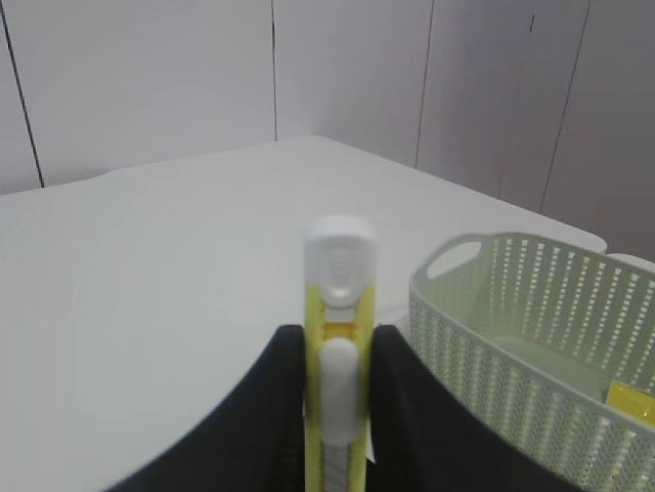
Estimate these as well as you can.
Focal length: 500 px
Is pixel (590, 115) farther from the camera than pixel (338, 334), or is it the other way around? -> Pixel (590, 115), it's more distant.
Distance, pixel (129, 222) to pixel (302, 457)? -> Just about 22.0 inches.
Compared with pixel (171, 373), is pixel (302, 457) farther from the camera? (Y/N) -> N.
